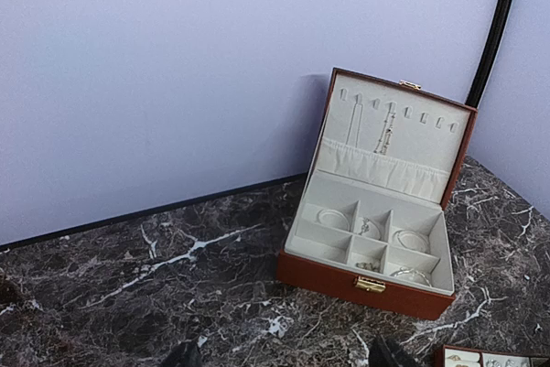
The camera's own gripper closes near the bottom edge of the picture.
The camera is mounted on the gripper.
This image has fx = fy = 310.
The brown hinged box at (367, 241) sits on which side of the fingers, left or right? Right.
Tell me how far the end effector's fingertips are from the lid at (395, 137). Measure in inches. Roughly 17 inches.
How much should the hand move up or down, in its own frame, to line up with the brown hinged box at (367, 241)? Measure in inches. Down: 6 inches.
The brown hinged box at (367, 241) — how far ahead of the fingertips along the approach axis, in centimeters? Roughly 30 centimeters.
